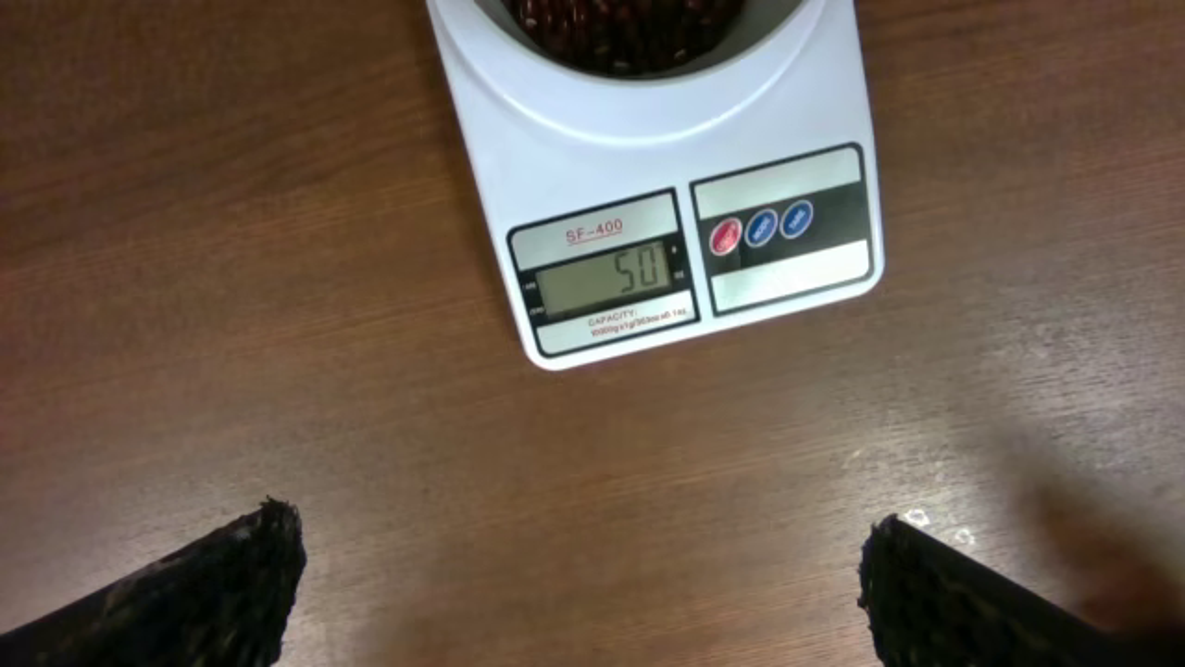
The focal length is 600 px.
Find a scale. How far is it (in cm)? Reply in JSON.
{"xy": [680, 193], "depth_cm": 23.4}
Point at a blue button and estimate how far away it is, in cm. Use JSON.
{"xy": [800, 213], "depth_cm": 23.8}
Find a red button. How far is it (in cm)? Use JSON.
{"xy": [726, 234], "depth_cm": 23.9}
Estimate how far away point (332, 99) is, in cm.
24.6
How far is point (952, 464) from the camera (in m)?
0.281
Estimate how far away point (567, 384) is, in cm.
27.0
